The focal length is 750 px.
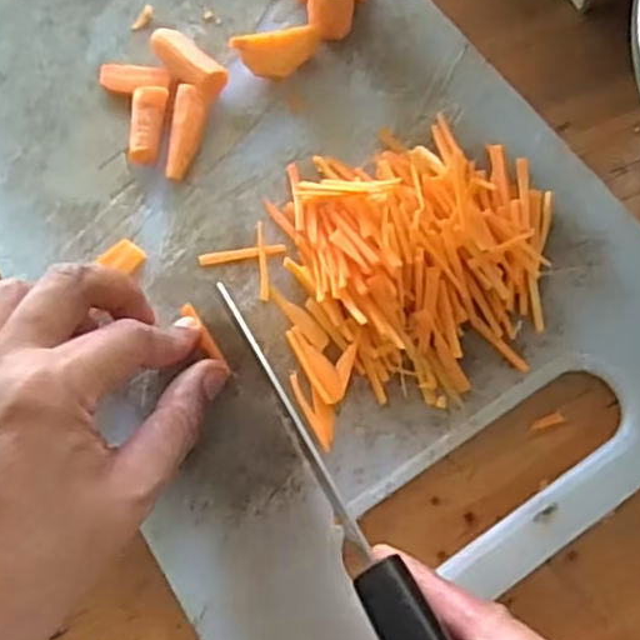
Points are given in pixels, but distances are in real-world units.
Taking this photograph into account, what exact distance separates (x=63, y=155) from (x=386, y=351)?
183 millimetres

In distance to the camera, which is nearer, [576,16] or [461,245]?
[461,245]

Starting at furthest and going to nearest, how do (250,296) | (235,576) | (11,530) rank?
(250,296)
(235,576)
(11,530)

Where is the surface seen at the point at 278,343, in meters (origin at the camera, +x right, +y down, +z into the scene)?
(-0.018, 0.010, 0.324)

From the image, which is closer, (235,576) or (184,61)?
(235,576)

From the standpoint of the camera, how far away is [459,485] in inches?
12.21

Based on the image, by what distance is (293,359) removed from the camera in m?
0.32

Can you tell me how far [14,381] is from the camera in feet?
0.81

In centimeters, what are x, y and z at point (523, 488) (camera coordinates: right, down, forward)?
(8.2, 6.8, 30.7)

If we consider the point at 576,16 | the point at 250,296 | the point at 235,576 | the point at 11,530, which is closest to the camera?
the point at 11,530

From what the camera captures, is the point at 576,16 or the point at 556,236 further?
the point at 576,16

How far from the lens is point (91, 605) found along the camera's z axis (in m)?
0.30

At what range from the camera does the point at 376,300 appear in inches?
12.35

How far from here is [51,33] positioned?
386 mm

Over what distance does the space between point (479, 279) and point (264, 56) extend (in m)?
0.15

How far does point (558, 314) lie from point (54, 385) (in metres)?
0.21

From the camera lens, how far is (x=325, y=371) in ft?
1.04

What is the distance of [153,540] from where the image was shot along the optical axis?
0.30 meters

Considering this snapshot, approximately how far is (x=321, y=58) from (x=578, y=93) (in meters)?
0.13

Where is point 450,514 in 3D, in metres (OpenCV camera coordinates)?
(0.053, 0.078, 0.307)

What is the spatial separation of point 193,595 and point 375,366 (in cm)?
11.4

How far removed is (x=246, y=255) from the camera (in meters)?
0.34

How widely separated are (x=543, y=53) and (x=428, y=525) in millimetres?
248
